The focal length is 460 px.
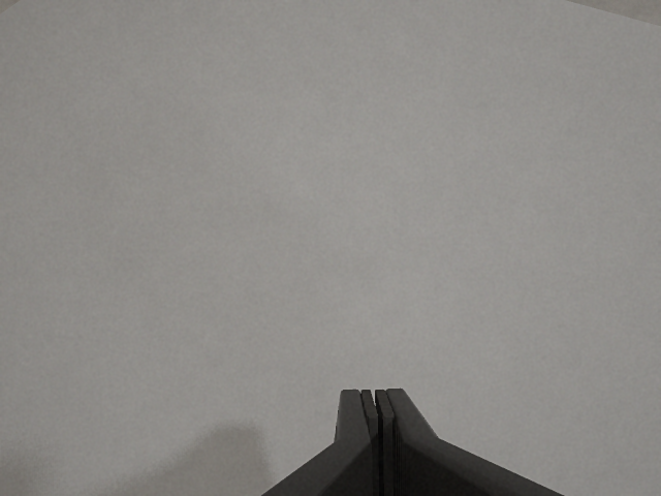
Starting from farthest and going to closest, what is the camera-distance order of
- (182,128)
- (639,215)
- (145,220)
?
(182,128), (145,220), (639,215)

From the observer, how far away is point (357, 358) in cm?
18.3

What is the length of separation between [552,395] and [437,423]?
1.64 inches

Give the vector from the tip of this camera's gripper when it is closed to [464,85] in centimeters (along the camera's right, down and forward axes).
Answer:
(6.0, -12.9, 13.8)

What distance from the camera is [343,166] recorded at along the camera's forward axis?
0.231 m

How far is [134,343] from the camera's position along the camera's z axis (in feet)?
0.668

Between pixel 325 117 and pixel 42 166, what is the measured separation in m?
0.169

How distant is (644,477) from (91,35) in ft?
1.300

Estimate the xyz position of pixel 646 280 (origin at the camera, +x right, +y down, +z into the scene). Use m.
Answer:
(0.121, 0.012, 0.177)

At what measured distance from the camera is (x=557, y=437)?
0.516 feet

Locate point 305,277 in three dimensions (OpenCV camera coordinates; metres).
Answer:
(-0.011, 0.013, 0.204)

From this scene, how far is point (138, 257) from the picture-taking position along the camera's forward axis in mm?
226

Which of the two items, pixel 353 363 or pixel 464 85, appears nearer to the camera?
pixel 353 363

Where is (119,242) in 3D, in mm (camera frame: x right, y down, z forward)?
(-106, -3, 233)

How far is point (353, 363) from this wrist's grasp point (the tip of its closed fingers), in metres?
0.076

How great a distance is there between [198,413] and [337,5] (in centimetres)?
25.4

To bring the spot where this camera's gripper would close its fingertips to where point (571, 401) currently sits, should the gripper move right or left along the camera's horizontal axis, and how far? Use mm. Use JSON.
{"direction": "right", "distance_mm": 74}

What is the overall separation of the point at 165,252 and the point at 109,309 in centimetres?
3.6

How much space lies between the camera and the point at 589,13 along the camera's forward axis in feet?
0.828

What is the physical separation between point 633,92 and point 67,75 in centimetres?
33.7

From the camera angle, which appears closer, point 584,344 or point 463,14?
point 584,344

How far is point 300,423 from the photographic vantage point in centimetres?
17.5

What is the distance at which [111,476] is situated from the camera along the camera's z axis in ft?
0.582

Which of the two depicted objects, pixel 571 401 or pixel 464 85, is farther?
pixel 464 85

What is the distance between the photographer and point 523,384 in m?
0.167

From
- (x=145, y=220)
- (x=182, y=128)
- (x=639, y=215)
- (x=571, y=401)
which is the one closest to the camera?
(x=571, y=401)
